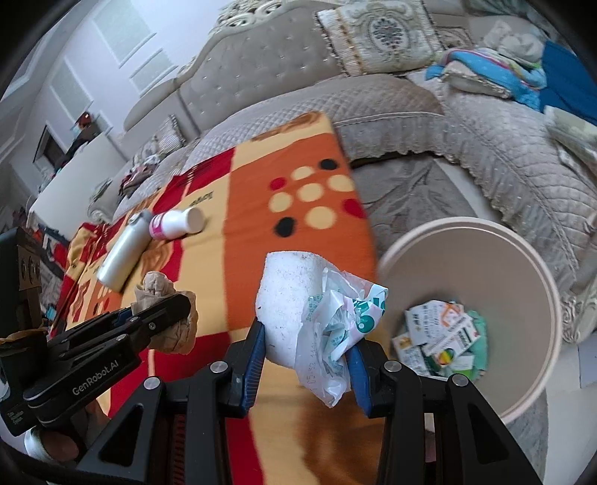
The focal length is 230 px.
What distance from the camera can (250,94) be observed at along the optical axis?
3.841ft

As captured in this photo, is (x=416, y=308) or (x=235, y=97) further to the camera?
(x=235, y=97)

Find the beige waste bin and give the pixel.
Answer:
[522, 254]

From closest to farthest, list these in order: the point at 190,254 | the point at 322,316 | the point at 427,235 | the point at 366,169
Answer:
the point at 322,316, the point at 427,235, the point at 190,254, the point at 366,169

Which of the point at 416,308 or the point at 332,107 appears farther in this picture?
the point at 332,107

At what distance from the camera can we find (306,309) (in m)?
0.099

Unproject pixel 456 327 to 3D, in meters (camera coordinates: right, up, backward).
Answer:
(0.267, -0.107, -0.318)

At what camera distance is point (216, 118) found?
1.329 meters

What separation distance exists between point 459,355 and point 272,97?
1581mm

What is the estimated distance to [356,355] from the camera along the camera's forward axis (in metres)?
0.087

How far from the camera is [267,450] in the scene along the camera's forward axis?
0.439 ft

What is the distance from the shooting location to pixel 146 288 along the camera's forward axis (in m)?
0.137

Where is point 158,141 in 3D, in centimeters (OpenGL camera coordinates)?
(-110.2, 96.1, -134.9)

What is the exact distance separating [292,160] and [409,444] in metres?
0.378

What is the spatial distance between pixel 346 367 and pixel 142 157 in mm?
2098

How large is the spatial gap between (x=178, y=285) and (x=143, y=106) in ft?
6.654

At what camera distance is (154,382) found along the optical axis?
0.062 m

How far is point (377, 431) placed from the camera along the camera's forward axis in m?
0.120

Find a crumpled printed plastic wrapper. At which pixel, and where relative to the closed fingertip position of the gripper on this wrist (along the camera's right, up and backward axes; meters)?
[336,328], offset (0.014, 0.009, 0.034)
